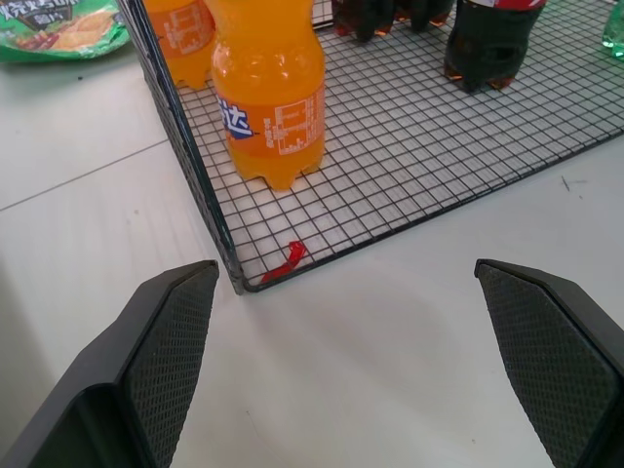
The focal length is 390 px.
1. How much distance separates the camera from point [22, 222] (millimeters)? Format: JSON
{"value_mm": 232}
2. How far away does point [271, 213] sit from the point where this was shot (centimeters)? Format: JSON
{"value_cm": 23.8}
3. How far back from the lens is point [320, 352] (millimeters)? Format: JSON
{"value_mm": 179}
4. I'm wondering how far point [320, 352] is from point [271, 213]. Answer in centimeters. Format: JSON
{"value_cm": 9.4}
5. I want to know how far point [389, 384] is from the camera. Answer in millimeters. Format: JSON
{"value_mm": 168}
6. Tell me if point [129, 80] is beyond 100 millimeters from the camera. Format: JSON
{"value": true}
